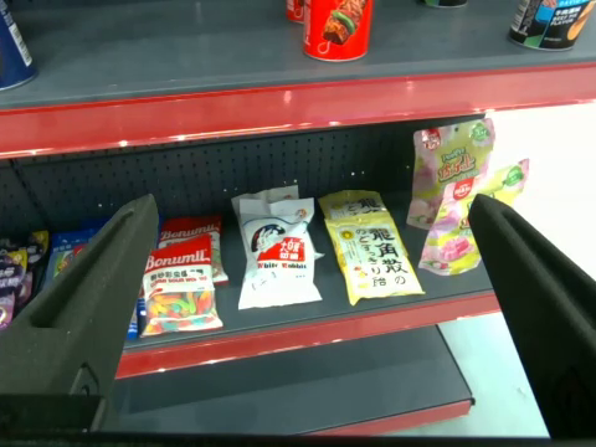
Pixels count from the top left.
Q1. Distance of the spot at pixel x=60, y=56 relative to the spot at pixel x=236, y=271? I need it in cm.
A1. Around 45.8 cm.

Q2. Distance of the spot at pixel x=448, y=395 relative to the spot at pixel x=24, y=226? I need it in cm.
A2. Around 109.3 cm.

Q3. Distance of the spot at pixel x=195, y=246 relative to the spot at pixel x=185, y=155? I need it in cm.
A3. Around 17.9 cm.

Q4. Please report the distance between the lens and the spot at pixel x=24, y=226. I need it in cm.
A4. Around 80.4 cm.

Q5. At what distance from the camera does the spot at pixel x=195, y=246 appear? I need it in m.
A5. Around 0.750 m.

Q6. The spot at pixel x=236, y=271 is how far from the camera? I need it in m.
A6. Around 0.761 m.

